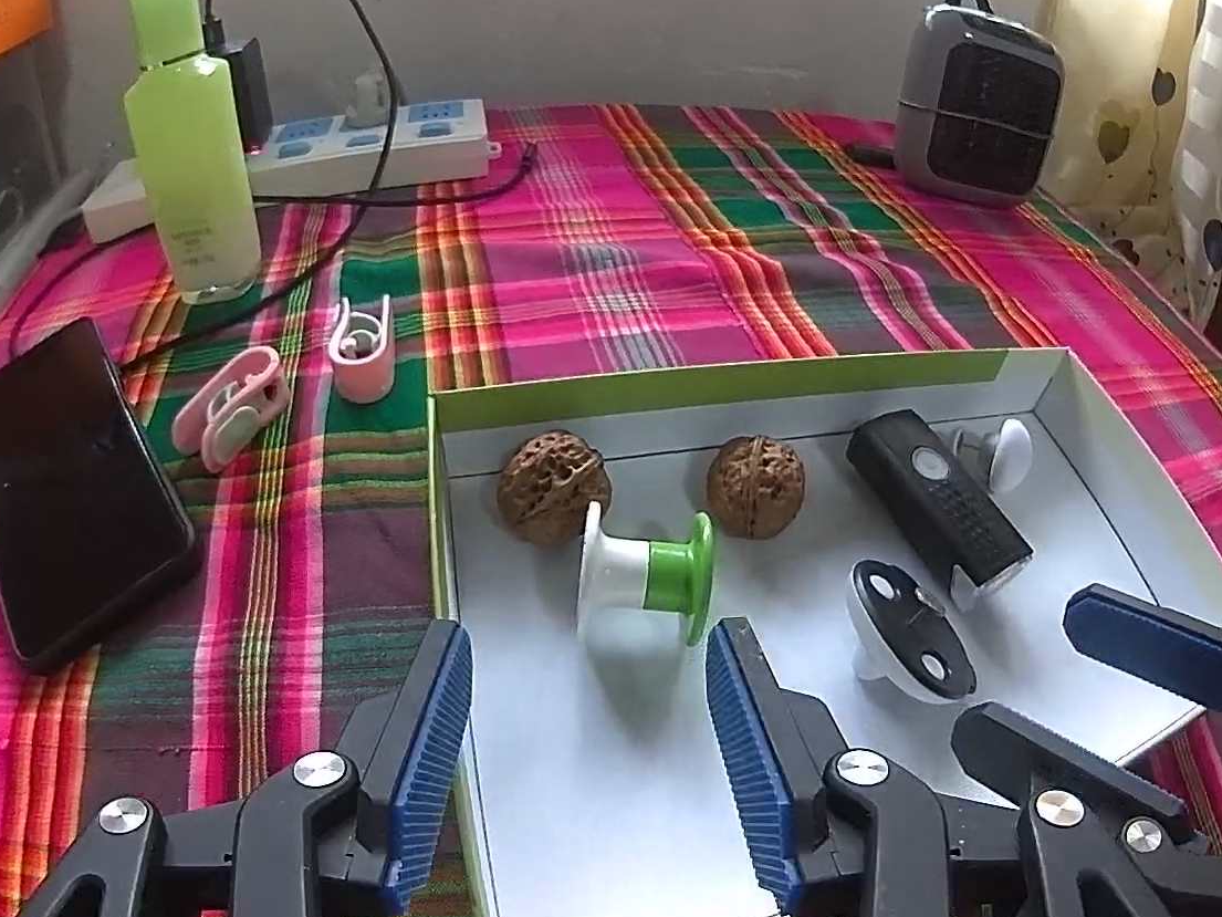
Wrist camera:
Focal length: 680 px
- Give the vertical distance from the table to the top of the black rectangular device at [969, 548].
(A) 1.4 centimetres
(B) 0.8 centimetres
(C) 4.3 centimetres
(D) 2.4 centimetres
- D
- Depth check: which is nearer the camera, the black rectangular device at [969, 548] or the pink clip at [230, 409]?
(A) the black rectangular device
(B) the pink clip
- A
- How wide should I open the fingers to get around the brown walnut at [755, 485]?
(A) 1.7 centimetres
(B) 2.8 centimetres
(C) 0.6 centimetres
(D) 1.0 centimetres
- B
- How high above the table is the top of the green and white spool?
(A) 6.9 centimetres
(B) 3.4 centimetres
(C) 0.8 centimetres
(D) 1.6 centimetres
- B
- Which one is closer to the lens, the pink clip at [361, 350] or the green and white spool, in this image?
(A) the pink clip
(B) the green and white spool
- B
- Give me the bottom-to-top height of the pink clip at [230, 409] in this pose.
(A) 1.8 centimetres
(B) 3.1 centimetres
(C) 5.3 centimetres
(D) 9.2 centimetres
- A
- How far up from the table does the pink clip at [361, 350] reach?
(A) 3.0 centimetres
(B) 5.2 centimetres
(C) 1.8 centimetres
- C
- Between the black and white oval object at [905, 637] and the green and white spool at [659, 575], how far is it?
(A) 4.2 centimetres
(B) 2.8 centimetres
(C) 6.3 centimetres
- C
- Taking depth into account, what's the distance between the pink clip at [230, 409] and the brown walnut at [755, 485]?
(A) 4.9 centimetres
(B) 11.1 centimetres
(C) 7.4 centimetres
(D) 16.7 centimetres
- D
